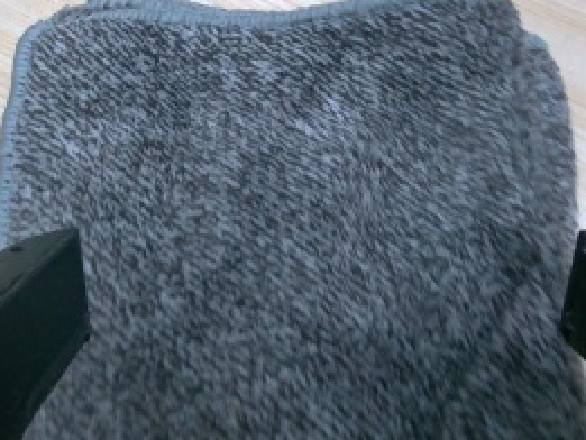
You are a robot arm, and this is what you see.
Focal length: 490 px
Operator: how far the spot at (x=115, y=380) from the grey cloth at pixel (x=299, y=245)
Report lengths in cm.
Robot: 5.2 cm
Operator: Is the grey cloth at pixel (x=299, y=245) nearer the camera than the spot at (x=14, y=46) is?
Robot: yes
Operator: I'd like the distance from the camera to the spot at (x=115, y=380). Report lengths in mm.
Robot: 104 mm
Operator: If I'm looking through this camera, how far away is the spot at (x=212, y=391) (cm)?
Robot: 10.4 cm
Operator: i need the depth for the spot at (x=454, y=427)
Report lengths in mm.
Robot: 104 mm
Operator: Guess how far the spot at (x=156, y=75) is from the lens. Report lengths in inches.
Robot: 5.7 in
